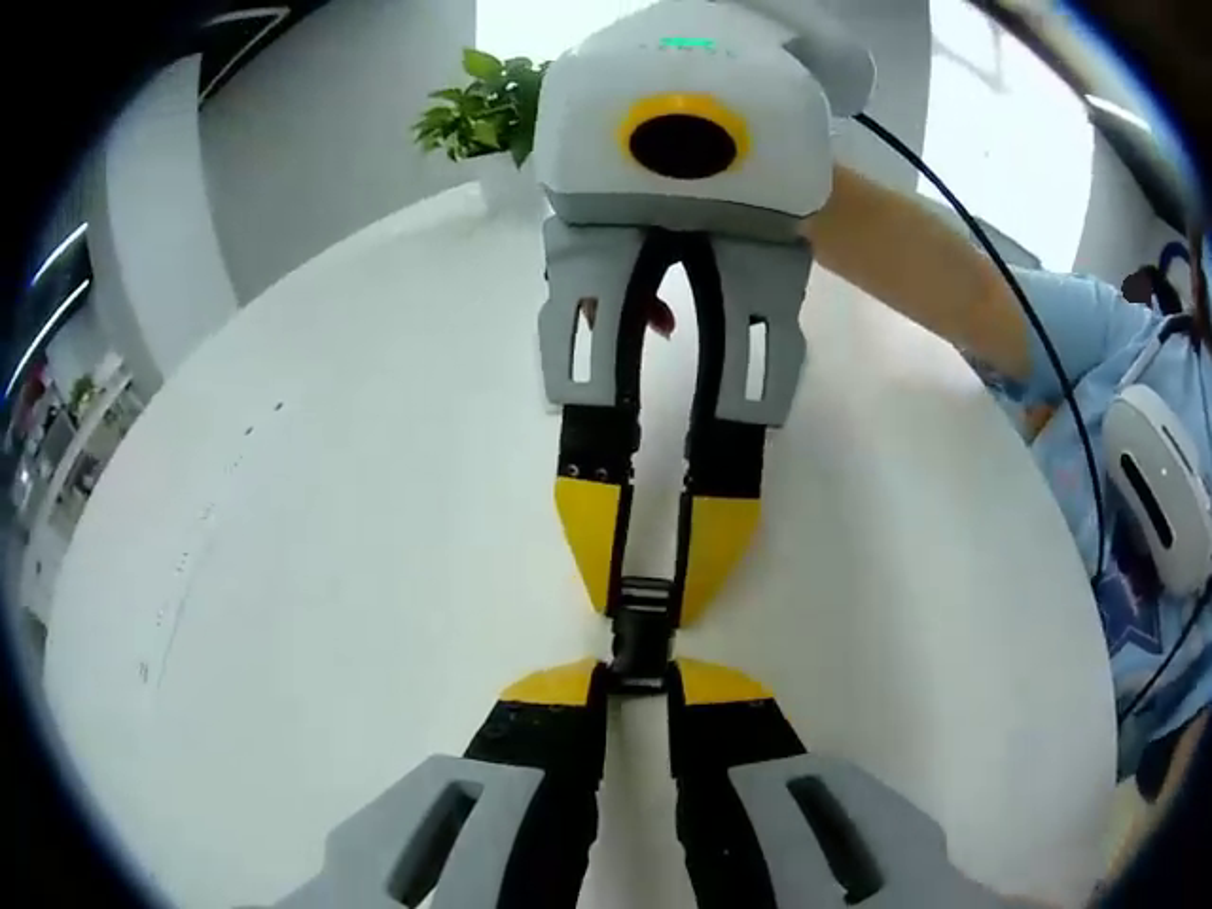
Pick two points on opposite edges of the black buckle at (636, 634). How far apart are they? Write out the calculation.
True size: about 1.9 cm
Edge pixels: (613, 634), (670, 636)
Size in pixels = sqrt((670 - 613)^2 + (636 - 634)^2) = 57 px
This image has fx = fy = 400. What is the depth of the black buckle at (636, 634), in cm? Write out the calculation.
Depth = focal length * true size / size in pixels = 400 * 1.9 / 57 = 13.3 cm
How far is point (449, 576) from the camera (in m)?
0.142
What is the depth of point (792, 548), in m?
0.150
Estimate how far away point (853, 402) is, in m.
0.216
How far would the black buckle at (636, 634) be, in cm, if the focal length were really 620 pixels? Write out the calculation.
Depth = focal length * true size / size in pixels = 620 * 1.9 / 57 = 20.7 cm
